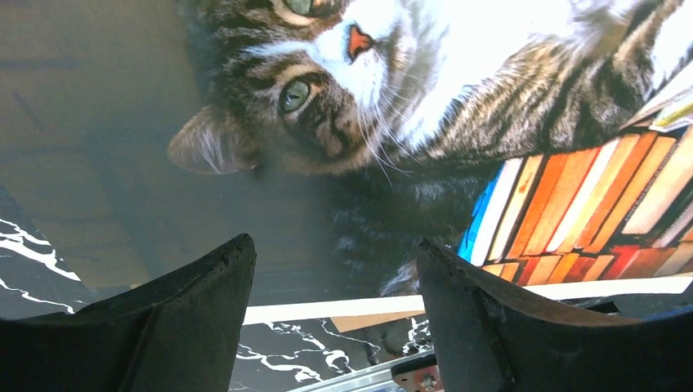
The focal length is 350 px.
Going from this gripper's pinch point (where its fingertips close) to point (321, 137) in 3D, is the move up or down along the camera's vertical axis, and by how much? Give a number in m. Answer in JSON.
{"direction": "up", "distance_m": 0.043}

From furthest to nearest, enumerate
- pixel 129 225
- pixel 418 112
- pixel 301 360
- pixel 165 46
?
pixel 301 360 → pixel 129 225 → pixel 418 112 → pixel 165 46

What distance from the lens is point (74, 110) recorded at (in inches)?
5.04

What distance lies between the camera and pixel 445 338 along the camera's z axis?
0.354 feet

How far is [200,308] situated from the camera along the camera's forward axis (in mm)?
92

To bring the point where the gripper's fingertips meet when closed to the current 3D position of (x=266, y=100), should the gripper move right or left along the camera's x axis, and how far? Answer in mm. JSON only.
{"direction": "left", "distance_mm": 25}

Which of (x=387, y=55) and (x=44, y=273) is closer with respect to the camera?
(x=387, y=55)

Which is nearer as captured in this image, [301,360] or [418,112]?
[418,112]

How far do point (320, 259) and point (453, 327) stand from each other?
108 mm

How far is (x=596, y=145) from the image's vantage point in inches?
6.31

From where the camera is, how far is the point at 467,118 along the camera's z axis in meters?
0.145

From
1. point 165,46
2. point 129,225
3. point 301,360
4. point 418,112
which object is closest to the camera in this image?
point 165,46

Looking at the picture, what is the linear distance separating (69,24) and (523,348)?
0.150m

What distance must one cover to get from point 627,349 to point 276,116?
121mm

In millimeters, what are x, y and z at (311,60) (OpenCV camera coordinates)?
(-10, -48, 123)

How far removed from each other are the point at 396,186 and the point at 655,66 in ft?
0.364

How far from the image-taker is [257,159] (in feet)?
0.489

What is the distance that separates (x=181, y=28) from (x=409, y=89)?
8.1 cm

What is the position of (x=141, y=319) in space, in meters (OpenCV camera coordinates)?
(-0.037, 0.022, 0.065)

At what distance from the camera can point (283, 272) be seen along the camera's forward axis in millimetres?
206

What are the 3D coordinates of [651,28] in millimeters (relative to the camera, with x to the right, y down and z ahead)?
(112, -61, 126)

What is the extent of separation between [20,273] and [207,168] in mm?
133

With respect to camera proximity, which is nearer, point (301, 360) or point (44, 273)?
point (44, 273)

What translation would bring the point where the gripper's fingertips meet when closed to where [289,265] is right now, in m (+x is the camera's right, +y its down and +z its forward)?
(-0.026, 0.020, 0.052)

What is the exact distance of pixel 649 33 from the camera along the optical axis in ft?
0.415

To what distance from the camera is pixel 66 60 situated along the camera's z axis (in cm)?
11.6

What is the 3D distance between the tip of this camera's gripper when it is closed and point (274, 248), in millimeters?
53
